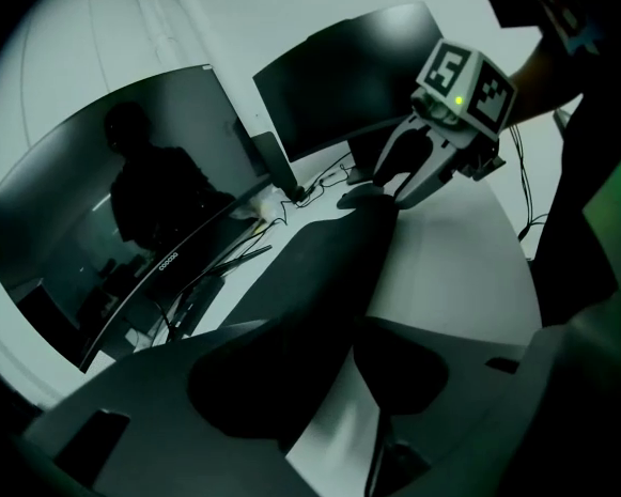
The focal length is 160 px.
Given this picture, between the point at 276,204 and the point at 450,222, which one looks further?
the point at 276,204

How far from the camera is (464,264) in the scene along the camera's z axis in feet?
0.446

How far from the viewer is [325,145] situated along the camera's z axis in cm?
42.4

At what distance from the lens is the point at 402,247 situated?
7.76 inches

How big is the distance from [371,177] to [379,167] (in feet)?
0.741

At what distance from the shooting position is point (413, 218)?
0.227 meters

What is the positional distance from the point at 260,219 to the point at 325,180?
0.933 ft

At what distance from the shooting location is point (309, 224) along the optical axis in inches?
13.57

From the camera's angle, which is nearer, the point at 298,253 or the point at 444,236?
the point at 444,236

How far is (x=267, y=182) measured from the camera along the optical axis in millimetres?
394

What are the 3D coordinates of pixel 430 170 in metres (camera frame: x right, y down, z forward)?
(0.127, -0.083, 0.137)

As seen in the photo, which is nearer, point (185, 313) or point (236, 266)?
point (185, 313)

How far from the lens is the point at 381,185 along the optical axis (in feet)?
0.707

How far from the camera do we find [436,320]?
0.116m

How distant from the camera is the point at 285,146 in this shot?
18.30 inches

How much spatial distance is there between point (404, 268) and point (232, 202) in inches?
13.74

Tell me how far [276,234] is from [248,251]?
0.079 metres

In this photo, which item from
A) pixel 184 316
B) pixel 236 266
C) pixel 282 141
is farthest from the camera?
pixel 282 141

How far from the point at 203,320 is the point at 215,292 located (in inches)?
2.38

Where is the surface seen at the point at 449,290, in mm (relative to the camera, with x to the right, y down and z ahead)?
(137, 43, 128)

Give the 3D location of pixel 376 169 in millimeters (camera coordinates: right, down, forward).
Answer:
(98, -117, 212)

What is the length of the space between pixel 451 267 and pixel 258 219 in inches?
19.02

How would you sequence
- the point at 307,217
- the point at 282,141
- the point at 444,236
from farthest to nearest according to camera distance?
1. the point at 282,141
2. the point at 307,217
3. the point at 444,236
